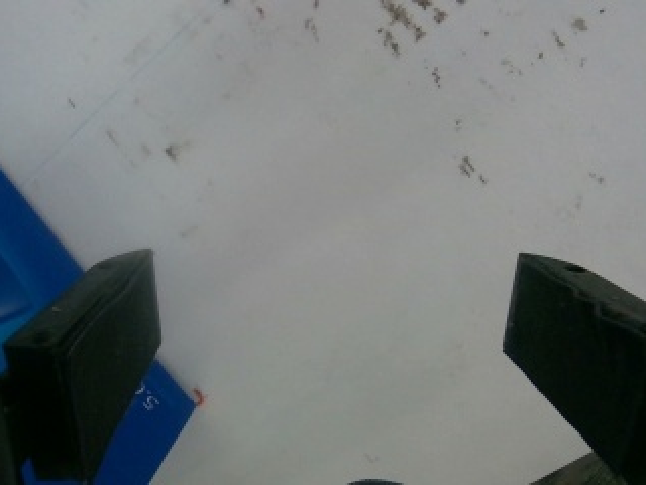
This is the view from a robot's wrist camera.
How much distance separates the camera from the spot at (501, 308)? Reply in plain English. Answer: Seen from the camera, the spot at (501, 308) lies at a depth of 22.7 centimeters.
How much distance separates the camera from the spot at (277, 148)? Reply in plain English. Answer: Seen from the camera, the spot at (277, 148) lies at a depth of 21.5 centimeters.
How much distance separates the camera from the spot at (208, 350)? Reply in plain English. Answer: Seen from the camera, the spot at (208, 350) lies at a depth of 23.6 centimeters.
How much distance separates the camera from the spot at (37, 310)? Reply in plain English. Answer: Seen from the camera, the spot at (37, 310) lies at a depth of 18.3 centimeters.
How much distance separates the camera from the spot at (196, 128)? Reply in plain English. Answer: Seen from the camera, the spot at (196, 128) lies at a depth of 21.4 centimeters.
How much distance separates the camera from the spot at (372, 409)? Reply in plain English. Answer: Seen from the camera, the spot at (372, 409) lies at a depth of 24.0 centimeters.
